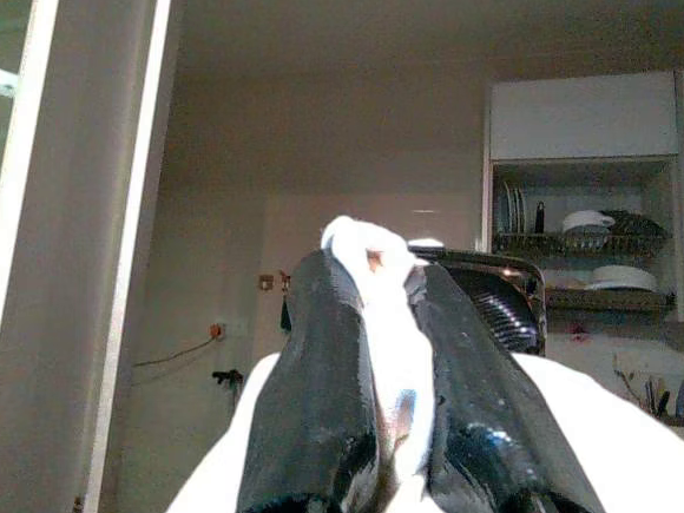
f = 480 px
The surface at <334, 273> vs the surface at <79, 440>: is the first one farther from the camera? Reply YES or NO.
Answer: NO
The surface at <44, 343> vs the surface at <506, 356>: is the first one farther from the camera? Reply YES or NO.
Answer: YES
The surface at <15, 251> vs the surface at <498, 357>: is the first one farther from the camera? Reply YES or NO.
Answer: YES
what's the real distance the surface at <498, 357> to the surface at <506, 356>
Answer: That's roughly 0.2 cm.
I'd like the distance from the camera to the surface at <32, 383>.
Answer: I'd say 51.2 cm.
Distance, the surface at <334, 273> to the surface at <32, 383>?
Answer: ~56.0 cm
